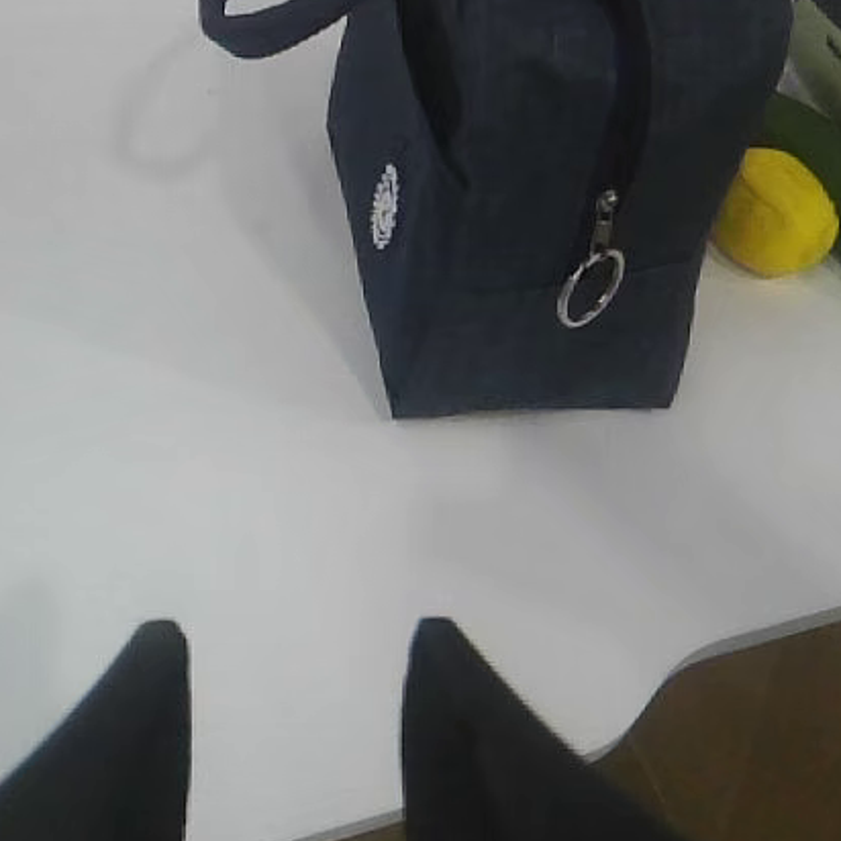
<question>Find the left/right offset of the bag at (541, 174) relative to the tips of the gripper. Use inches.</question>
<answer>3.2 inches to the right.</answer>
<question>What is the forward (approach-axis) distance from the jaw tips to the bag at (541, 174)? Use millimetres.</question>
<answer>228 millimetres.</answer>
